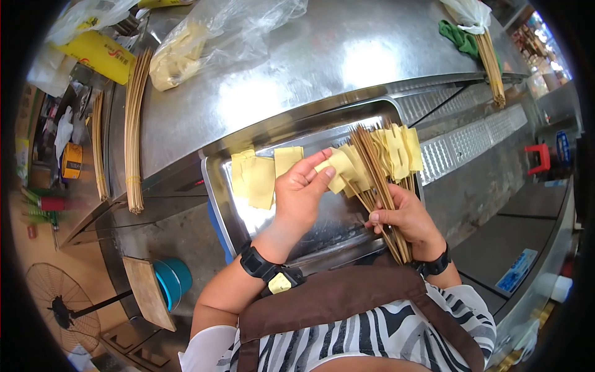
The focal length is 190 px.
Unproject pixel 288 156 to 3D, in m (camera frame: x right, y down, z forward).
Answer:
(-0.020, -0.043, 0.351)

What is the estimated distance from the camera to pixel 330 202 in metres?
0.36

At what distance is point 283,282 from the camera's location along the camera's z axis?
9.00 inches

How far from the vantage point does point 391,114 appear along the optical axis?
1.080 ft

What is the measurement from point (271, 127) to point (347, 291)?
30.8 centimetres

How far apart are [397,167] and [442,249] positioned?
168 mm

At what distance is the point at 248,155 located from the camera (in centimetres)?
35.4

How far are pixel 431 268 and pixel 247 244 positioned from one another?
1.031 feet

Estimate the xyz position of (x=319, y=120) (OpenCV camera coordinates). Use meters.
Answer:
(0.040, -0.119, 0.369)

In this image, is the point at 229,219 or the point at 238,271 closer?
the point at 238,271

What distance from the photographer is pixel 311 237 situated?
36.6 centimetres

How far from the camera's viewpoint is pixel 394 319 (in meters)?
0.15

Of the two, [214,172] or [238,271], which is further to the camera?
[214,172]

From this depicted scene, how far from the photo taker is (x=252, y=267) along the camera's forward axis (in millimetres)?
240

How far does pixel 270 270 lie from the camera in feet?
0.81

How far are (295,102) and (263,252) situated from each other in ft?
0.70

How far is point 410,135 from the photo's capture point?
0.30 meters

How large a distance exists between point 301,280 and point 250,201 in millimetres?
175

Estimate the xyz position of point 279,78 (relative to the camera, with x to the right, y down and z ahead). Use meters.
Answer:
(-0.030, -0.154, 0.258)

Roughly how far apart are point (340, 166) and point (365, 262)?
0.587ft
